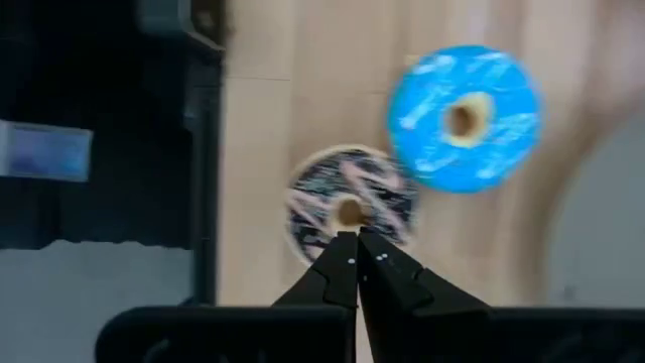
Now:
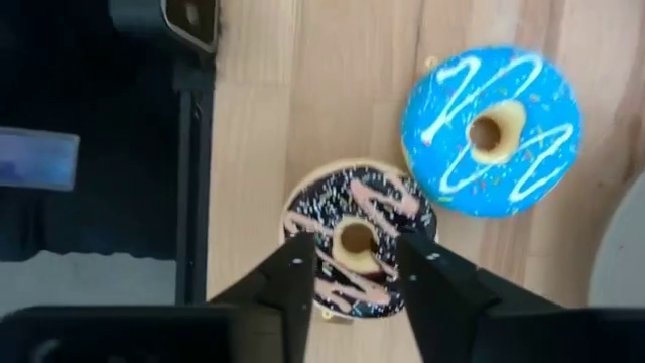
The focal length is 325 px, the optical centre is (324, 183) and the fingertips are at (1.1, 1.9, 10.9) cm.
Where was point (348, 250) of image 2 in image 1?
[343, 223]
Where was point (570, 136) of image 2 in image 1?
[532, 123]
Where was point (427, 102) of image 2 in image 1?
[409, 93]
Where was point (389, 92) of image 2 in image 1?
[376, 85]
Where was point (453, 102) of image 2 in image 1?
[431, 93]
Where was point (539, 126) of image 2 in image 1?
[505, 115]
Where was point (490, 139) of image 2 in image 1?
[463, 126]
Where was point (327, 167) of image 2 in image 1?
[323, 151]
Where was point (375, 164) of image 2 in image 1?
[365, 148]
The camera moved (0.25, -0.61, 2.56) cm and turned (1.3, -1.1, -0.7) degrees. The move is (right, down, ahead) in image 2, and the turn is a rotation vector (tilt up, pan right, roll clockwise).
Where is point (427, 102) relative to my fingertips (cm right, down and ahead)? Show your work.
In image 1: (409, 93)
Lens distortion: small
With the camera's turn undone = (409, 93) rotated by (-1.3, 1.1, 0.7) degrees = (416, 102)
Shift in x = 416 - 427 = -11 px
Pixels from centre = 416 - 324 = 92 px
Depth = (focal length * move right - pixels from centre * move ahead) / shift = (325 * 0.25 - 92 * 2.56) / (-11) = (81.25 - 235.52) / (-11) = -154.27 / (-11) = 14.0 cm
Right of the camera = (x - centre x) * depth / focal length = (427 - 324) * 14.0 / 325 = 4.4 cm
Down from the camera = (y - centre y) * depth / focal length = (102 - 183) * 14.0 / 325 = -3.5 cm
From the fingertips = (right, down, depth) - fingertips = (4.4, -3.5, 14.0) - (1.1, 1.9, 10.9) = (3.3, -5.4, 3.1) cm
Between the fingers? no
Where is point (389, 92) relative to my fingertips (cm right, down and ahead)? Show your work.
In image 1: (376, 85)
Lens distortion: small
With the camera's turn undone = (376, 85) rotated by (-1.3, 1.1, 0.7) degrees = (383, 93)
Shift in x = 383 - 389 = -6 px, too small to triangulate
Depth by eye: about 17.5 cm
Right of the camera = (x - centre x) * depth / focal length = (389 - 324) * 17.5 / 325 = 3.5 cm
Down from the camera = (y - centre y) * depth / focal length = (92 - 183) * 17.5 / 325 = -4.9 cm
From the fingertips = (right, down, depth) - fingertips = (3.5, -4.9, 17.5) - (1.1, 1.9, 10.9) = (2.4, -6.8, 6.6) cm
Between the fingers? no
